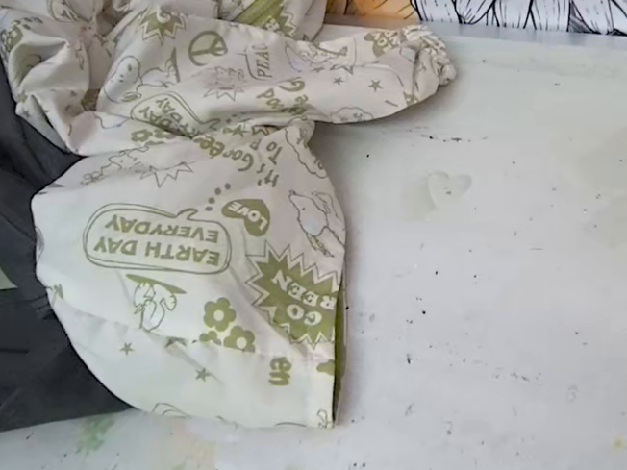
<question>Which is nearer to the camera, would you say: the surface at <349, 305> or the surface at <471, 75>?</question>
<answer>surface at <349, 305></answer>
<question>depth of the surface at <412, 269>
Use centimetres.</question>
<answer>41.9</answer>
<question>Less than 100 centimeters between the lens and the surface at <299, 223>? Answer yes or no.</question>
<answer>yes</answer>
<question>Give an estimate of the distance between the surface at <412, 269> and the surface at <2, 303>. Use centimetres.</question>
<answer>29.4</answer>
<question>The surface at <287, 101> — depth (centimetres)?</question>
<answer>47.4</answer>
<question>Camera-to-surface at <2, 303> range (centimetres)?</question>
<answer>52.3</answer>
